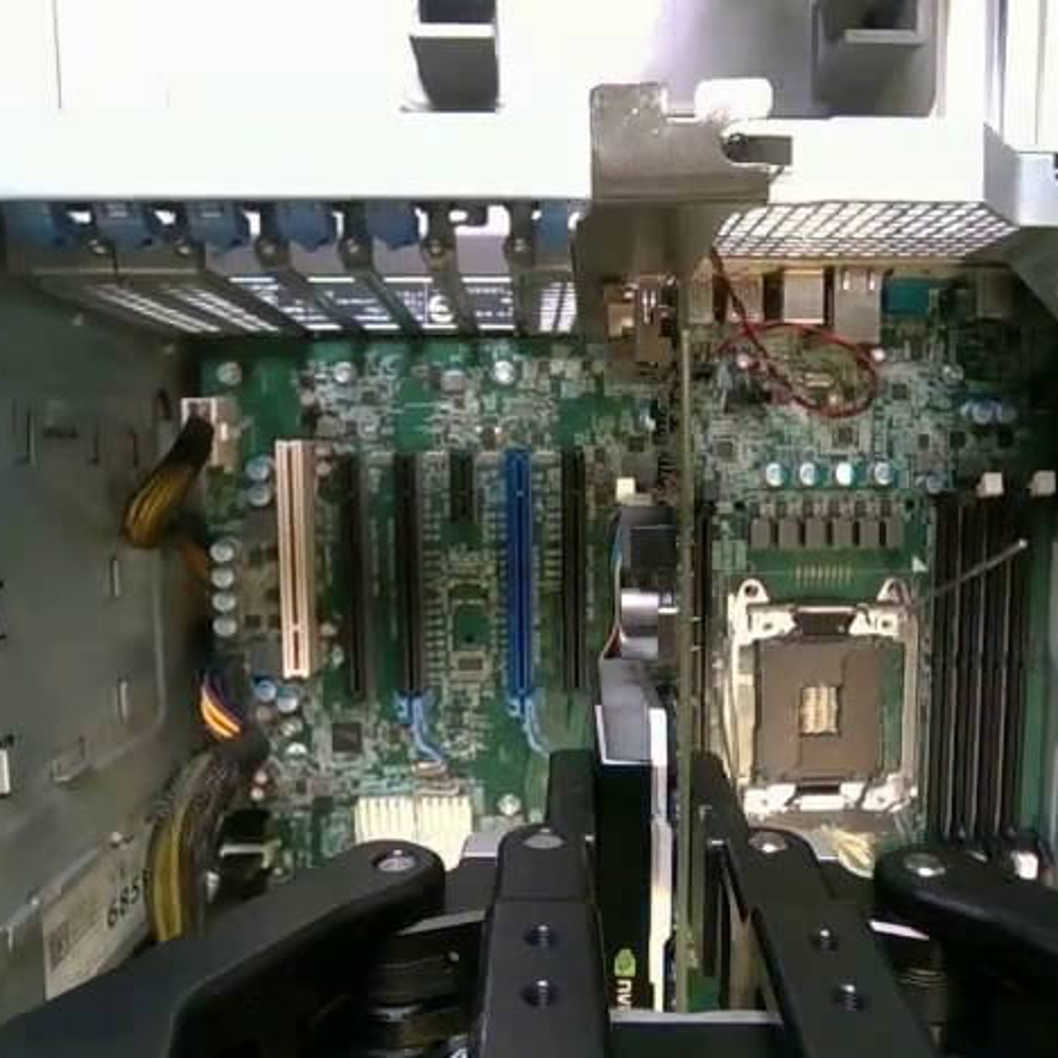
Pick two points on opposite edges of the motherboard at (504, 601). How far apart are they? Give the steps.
Physical span: about 30.4 cm
Edges: (213, 631), (1013, 551)
Span in the image = sqrt((1013 - 213)^2 + (631 - 551)^2) = 804 px
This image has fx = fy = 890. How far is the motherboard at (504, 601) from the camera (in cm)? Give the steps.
Depth = focal length * physical span / span in the image = 890 * 30.4 / 804 = 33.7 cm
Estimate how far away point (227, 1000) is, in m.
0.082
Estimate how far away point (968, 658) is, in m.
0.344
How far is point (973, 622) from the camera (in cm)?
34.3
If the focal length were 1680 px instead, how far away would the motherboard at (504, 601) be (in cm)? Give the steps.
Depth = focal length * physical span / span in the image = 1680 * 30.4 / 804 = 63.5 cm
